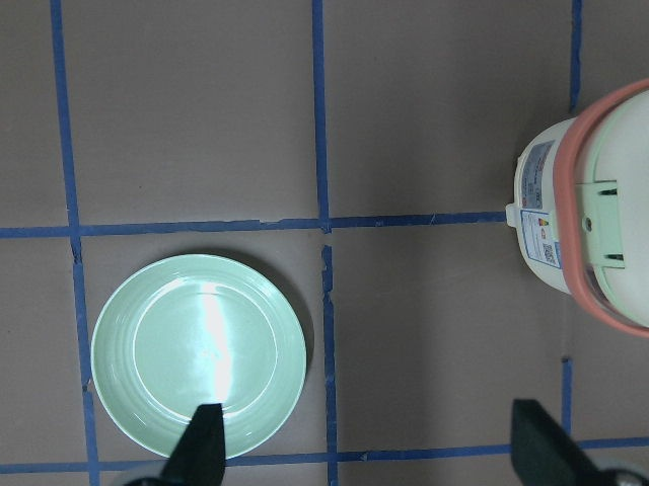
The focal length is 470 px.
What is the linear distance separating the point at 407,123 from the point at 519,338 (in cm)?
24.7

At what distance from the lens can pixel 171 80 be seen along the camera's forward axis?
44.5 cm

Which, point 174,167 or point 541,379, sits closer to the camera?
point 174,167

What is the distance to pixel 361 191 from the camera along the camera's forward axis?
461 millimetres

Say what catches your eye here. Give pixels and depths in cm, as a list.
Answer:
- cooker (599,203): 30.8 cm

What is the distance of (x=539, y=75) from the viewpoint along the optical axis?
1.488 feet

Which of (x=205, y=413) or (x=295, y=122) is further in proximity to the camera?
(x=295, y=122)

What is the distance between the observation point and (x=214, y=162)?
0.454 m

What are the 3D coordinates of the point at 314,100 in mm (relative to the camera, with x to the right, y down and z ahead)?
(-14, -136, 451)

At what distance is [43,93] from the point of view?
1.453 feet

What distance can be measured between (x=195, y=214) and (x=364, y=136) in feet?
0.596

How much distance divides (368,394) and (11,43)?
1.590ft

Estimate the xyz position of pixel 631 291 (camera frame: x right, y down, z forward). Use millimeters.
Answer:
(193, 31, 299)

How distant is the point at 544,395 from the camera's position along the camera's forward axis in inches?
19.20

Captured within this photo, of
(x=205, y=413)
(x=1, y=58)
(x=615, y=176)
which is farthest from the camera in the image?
(x=1, y=58)

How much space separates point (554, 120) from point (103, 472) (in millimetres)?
578

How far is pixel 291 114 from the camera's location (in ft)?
1.481

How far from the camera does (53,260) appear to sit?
45.9 centimetres
